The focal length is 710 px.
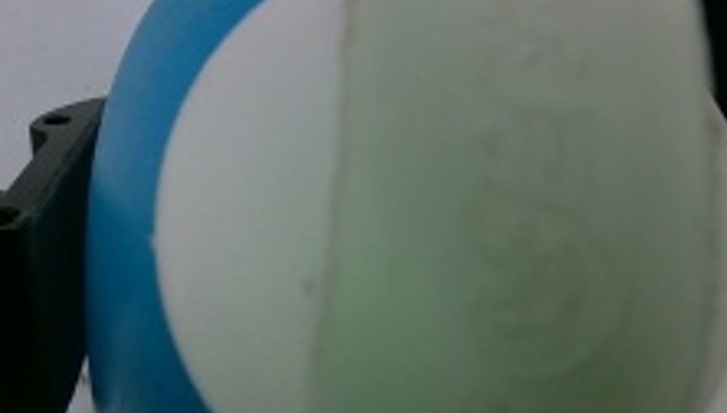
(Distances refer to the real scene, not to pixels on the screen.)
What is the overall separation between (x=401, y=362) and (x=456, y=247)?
0.40 inches

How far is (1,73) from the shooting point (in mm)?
214

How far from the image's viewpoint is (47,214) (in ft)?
0.259

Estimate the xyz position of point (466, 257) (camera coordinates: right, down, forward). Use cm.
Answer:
(0.8, 0.4, 5.9)

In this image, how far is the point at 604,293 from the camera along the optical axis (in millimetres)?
62

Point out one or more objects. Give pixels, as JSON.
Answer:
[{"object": "bottle", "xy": [352, 283]}]

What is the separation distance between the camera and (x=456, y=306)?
5.9 centimetres

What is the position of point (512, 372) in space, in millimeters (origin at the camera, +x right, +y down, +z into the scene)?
(12, 13, 61)

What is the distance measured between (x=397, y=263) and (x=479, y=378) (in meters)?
0.011

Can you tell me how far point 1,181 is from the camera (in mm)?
211

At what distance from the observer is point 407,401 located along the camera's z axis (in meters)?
0.060

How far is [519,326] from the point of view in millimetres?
60

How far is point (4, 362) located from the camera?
0.079 m
